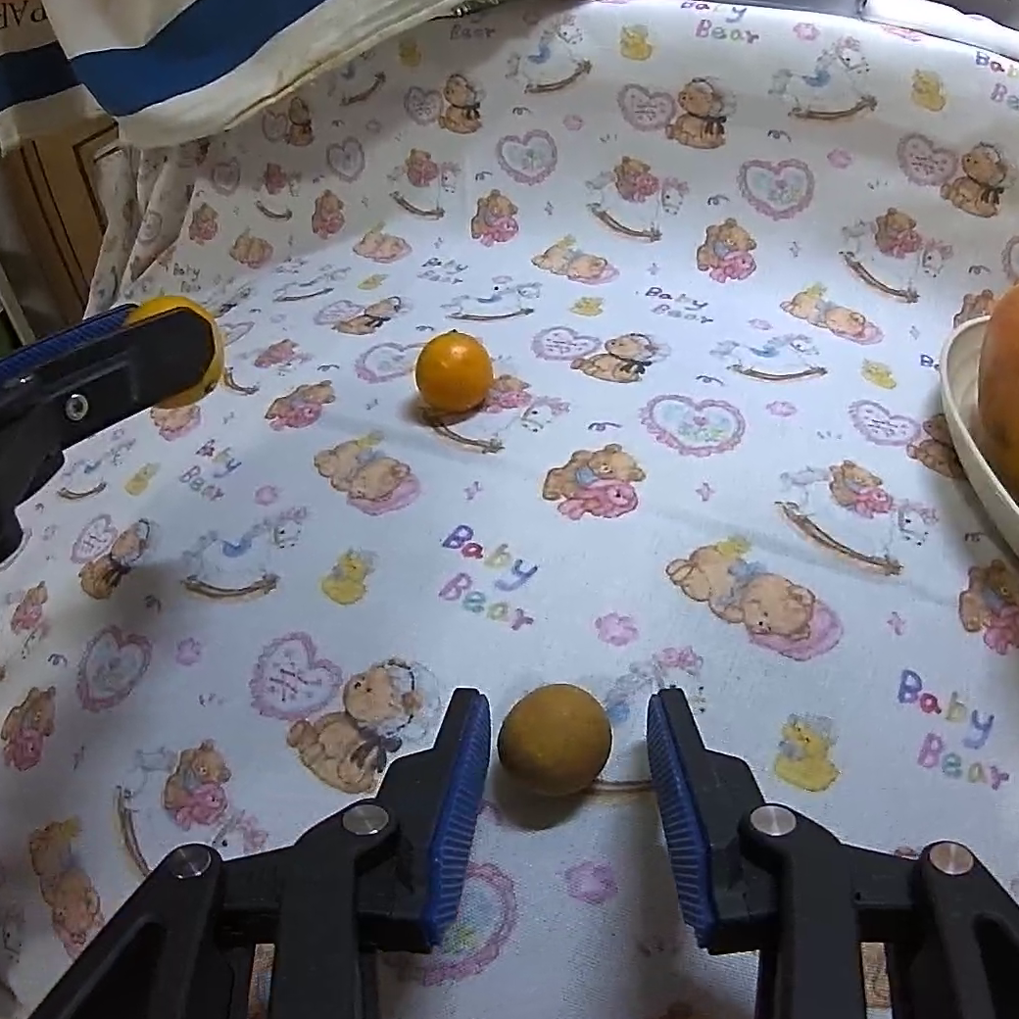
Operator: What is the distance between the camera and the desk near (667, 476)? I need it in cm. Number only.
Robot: 18.6
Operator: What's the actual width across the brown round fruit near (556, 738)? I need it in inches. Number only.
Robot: 0.9
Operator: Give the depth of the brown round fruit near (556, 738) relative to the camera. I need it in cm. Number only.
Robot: 11.6
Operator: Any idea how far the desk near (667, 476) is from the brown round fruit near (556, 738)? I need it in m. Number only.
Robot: 0.099
